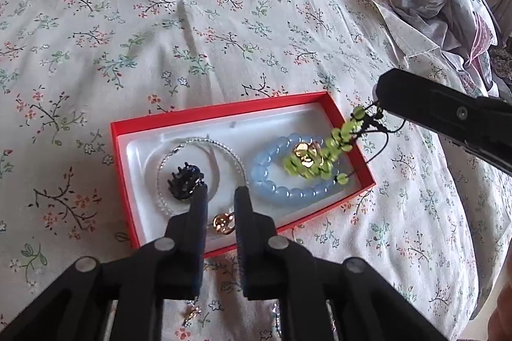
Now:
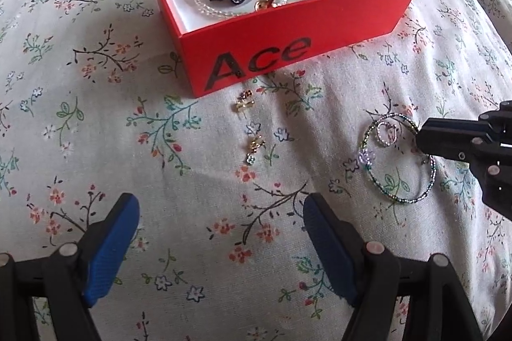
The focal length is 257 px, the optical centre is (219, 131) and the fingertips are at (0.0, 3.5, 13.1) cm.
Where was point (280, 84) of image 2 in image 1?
[220, 264]
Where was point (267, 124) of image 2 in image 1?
[204, 298]
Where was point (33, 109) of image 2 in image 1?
out of view
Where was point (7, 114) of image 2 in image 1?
out of view
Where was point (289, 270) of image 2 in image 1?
out of view
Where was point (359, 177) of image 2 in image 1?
out of view
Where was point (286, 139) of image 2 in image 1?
[218, 309]
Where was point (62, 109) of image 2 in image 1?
[26, 249]
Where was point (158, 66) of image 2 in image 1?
[115, 233]
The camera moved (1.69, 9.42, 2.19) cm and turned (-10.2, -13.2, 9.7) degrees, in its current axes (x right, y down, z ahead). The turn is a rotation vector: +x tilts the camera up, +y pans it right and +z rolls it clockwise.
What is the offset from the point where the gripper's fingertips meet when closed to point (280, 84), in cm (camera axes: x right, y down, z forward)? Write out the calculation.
Match in image 1: (220, 264)
Lens distortion: too large to triangulate
Depth by eye ≈ 16.2 cm
Right of the camera ≈ 4.0 cm
Down from the camera ≈ -3.0 cm
Offset = (right, down, depth) - fingertips = (4.0, -3.0, 16.2) - (0.0, 3.5, 13.1) = (4.0, -6.5, 3.1) cm
Between the fingers? no
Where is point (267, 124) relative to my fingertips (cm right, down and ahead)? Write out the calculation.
Match in image 1: (204, 298)
Lens distortion: too large to triangulate
Depth by eye ≈ 15.3 cm
Right of the camera = (x - centre x) * depth / focal length = (267 - 219) * 15.3 / 257 = 2.9 cm
Down from the camera = (y - centre y) * depth / focal length = (124 - 131) * 15.3 / 257 = -0.4 cm
Offset = (right, down, depth) - fingertips = (2.9, -0.4, 15.3) - (0.0, 3.5, 13.1) = (2.9, -3.9, 2.2) cm
Between the fingers? no
